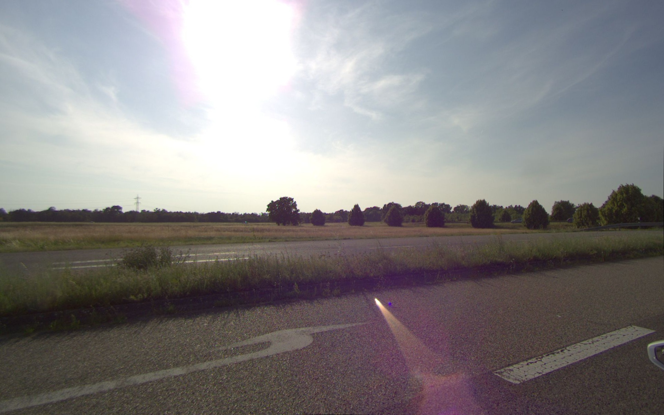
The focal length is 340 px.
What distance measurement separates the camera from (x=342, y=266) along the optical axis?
7.12 meters

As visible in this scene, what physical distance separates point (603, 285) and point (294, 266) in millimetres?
6442

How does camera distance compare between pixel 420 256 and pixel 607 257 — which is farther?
pixel 607 257

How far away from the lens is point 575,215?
78.8 metres

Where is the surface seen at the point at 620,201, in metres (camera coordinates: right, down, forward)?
(34.77, -1.03, 41.37)

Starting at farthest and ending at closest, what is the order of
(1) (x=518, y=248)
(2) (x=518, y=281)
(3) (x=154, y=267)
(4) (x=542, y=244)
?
(4) (x=542, y=244), (1) (x=518, y=248), (2) (x=518, y=281), (3) (x=154, y=267)

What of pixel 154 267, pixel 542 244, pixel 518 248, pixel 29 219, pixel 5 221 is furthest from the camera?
pixel 29 219

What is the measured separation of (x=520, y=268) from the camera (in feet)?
29.4

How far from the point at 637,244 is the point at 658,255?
1.68 metres

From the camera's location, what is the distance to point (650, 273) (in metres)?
8.64

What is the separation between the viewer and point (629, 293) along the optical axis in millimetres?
6333

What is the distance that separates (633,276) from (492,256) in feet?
10.00

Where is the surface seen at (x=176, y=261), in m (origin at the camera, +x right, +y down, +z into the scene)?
(-3.13, 0.97, 6.74)

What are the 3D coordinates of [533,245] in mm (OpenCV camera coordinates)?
(6051, 1047, 10383)

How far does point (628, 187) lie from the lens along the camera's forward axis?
42149mm

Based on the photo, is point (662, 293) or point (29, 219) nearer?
point (662, 293)

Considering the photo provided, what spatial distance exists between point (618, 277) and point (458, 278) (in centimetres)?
387

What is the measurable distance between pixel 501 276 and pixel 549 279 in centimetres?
98

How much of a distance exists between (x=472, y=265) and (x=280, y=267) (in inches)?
193

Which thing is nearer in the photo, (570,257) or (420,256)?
(420,256)

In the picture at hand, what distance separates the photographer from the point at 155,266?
6.37 metres

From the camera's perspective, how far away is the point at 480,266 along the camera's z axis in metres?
8.62

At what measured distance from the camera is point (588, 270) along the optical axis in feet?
28.9
